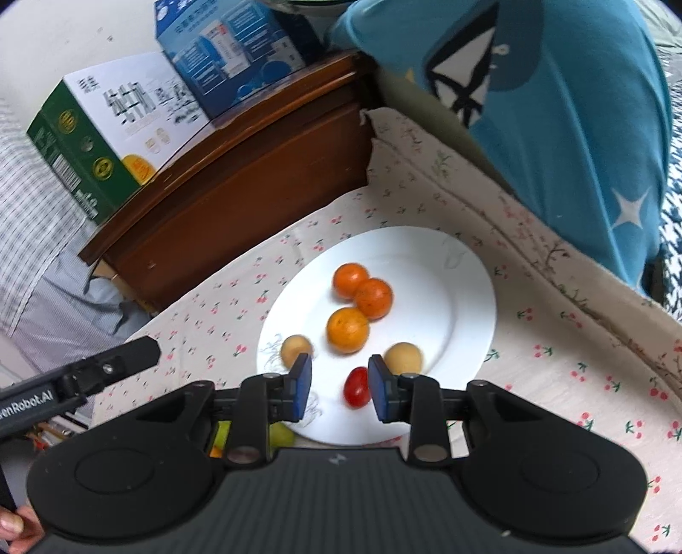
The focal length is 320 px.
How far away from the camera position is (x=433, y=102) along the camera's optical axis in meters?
0.200

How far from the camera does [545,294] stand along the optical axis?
0.585 ft

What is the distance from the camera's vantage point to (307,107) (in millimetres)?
325

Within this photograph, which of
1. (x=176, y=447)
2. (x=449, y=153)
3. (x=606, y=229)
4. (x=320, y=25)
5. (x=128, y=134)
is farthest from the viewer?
(x=320, y=25)

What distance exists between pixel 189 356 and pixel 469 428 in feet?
1.143

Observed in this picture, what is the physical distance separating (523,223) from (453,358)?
98mm

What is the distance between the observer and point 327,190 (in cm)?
40.5

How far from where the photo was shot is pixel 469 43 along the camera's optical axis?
11.5 cm

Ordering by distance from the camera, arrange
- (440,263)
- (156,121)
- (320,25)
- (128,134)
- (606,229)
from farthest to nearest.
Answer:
(320,25)
(156,121)
(128,134)
(440,263)
(606,229)

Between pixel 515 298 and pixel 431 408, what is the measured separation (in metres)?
0.171

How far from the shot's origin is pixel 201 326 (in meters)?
0.375

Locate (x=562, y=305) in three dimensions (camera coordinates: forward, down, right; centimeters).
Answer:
(16.5, 1.1, 14.4)

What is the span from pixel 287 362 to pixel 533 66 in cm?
25.2

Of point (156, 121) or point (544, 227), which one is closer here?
point (544, 227)

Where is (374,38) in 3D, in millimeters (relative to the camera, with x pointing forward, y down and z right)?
(222, -228, 34)

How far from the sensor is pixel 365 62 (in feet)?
0.948

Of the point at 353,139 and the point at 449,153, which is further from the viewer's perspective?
the point at 353,139

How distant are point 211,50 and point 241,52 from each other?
0.065m

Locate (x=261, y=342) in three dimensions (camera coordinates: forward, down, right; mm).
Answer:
(288, 51, -70)

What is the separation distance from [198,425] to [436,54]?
22.4 cm

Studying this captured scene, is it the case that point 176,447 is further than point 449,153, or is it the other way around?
point 449,153

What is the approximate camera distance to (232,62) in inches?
17.40

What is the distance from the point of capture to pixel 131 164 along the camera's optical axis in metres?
0.318
